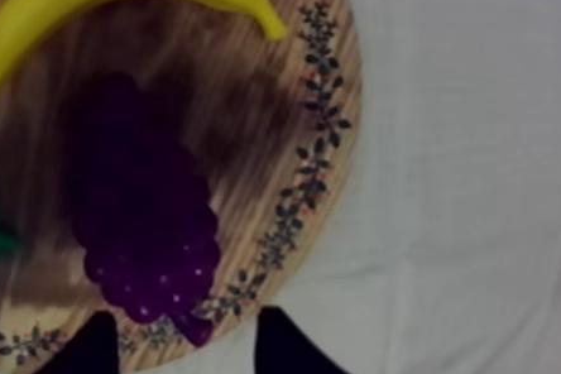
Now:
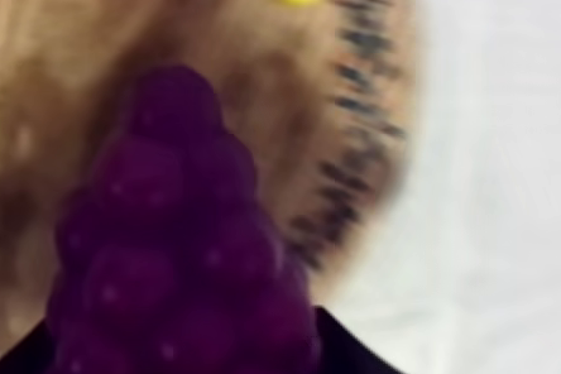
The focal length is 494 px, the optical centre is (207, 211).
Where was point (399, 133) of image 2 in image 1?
[350, 125]
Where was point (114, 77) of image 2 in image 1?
[153, 91]
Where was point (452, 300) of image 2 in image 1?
[403, 254]
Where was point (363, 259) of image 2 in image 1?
[330, 220]
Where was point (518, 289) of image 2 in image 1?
[458, 247]
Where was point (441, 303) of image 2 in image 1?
[394, 257]
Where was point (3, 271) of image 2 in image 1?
[66, 235]
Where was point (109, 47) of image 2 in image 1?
[149, 70]
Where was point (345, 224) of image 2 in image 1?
[316, 192]
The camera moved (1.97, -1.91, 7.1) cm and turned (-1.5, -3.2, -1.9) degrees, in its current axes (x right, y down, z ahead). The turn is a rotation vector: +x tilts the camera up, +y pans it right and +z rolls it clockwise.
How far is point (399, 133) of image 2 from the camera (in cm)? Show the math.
Match in image 1: (350, 125)
Lens distortion: too large to triangulate
Depth ≈ 16.8 cm
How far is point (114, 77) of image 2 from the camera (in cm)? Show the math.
Match in image 1: (153, 91)
Lens distortion: small
With the camera's turn undone = (153, 91) rotated by (1.5, 3.2, 1.9) degrees = (185, 76)
Parallax in x = 185 − 114 = 71 px
Pixels from centre = 185 − 207 = -22 px
Depth = (focal length × move right − pixels from centre × move ahead) ÷ parallax = (494 × 1.97 − (-22) × 7.1) ÷ 71 = (973.18 − (-156.2)) ÷ 71 = 1129.38 ÷ 71 = 15.9 cm
